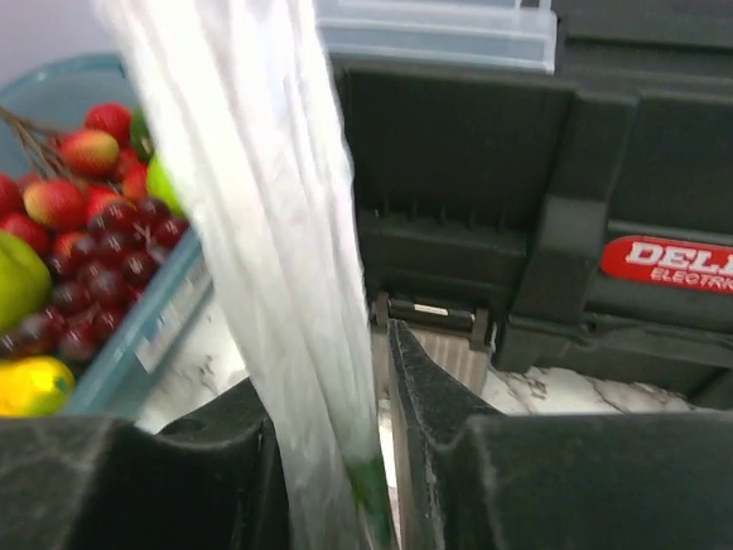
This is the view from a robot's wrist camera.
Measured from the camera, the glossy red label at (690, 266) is 19.5 cm away.
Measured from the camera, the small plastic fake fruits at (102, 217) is 32.0 cm away.
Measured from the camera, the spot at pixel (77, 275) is 31.8 cm away.
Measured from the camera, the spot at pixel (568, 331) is 21.6 cm away.
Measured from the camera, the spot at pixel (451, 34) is 18.4 cm away.
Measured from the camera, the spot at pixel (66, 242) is 35.2 cm away.
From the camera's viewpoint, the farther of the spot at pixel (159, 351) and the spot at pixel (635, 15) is the spot at pixel (159, 351).
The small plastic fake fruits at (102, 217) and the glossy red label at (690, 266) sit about 32.7 cm from each other.
